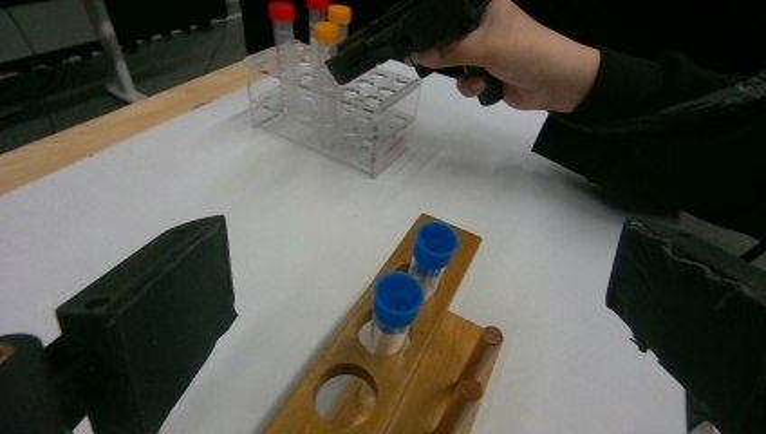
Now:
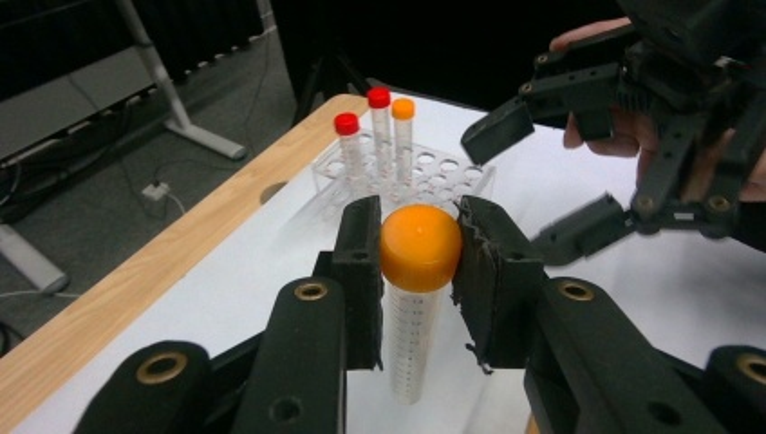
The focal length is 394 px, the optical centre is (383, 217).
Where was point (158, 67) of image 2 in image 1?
[104, 23]
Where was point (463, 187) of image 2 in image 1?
[387, 92]
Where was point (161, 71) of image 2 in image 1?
[108, 27]
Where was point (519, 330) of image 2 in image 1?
on the gripper
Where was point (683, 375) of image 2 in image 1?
on the gripper
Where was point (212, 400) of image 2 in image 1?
on the gripper
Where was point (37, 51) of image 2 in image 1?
out of view
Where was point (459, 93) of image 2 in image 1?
hidden
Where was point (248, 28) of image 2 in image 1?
[209, 4]
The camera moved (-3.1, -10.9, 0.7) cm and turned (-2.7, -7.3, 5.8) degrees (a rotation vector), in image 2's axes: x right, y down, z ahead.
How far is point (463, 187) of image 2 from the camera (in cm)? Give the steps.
Match in image 1: (387, 92)
Lens distortion: small
Corrected for the turn = (387, 92) rotated by (2.7, 7.3, -5.8) degrees = (424, 68)
Parallax in y = 68 - 187 = -119 px
Pixels from centre = 68 - 217 = -149 px
Depth = (focal length * move down - pixels from centre * move ahead) / parallax = (394 * (-10.9) - (-149) * 0.7) / (-119) = (-4294.6 - (-104.3)) / (-119) = -4190.3 / (-119) = 35.2 cm
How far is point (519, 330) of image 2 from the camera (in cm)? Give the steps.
Match in image 1: it moves with the camera, so can't triangulate
Estimated depth ≈ 7.5 cm
